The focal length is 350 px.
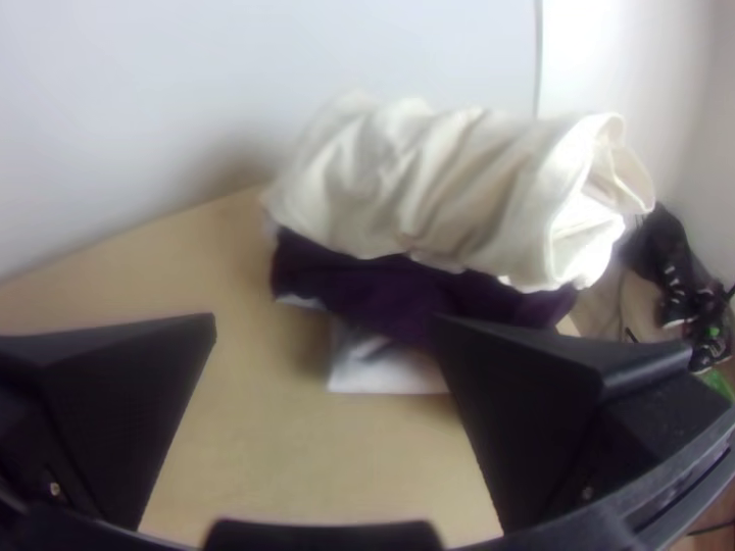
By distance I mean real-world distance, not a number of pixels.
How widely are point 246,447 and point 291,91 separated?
19.78 inches

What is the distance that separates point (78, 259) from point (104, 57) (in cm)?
34.2

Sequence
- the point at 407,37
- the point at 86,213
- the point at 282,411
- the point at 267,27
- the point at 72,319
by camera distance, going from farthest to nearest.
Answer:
the point at 86,213
the point at 407,37
the point at 267,27
the point at 72,319
the point at 282,411

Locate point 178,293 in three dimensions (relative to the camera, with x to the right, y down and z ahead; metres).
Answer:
(-0.222, 0.026, 0.372)

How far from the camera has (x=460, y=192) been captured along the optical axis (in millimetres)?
186

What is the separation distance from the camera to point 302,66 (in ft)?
1.539

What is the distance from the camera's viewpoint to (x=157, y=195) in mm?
562

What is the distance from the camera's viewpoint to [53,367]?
3.8cm

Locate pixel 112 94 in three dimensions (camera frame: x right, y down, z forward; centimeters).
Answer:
(-40.1, -28.1, 39.1)

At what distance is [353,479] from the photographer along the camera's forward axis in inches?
9.31

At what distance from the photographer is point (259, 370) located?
0.303m

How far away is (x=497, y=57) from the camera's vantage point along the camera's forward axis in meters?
0.530

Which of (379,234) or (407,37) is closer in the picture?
(379,234)

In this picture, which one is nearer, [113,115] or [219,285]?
[219,285]

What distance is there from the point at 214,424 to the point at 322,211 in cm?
21.0

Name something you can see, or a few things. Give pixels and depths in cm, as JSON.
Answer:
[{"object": "dark purple cloth", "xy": [386, 296], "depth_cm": 22.5}, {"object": "cream cloth", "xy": [438, 195], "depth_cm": 19.3}]

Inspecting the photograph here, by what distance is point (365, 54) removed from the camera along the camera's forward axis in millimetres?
480

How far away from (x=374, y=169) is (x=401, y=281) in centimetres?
7.4
